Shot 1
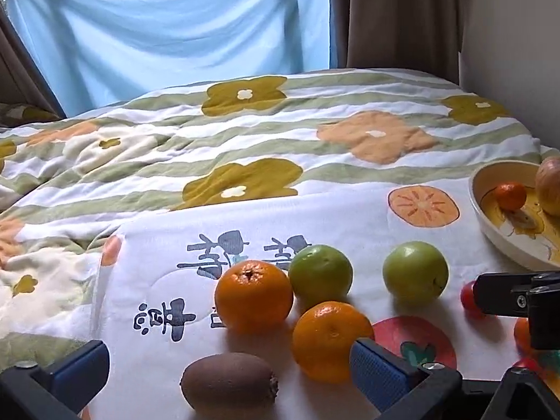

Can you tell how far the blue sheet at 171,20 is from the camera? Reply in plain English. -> Close to 138.5cm.
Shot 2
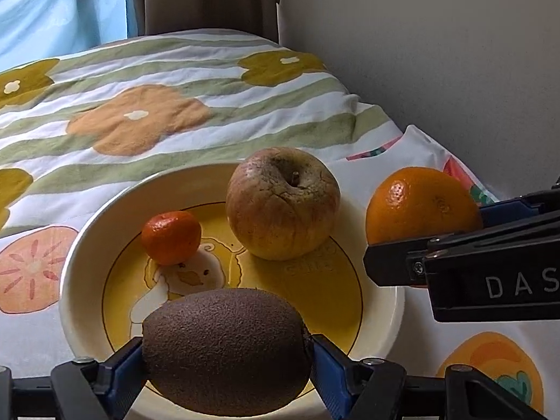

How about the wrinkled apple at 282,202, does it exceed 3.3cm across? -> Yes
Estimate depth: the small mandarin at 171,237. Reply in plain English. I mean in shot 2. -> Maybe 24.2cm.
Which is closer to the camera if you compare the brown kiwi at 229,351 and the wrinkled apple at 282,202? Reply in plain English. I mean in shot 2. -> Closer: the brown kiwi
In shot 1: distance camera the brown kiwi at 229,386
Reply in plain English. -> That's 24.5cm.
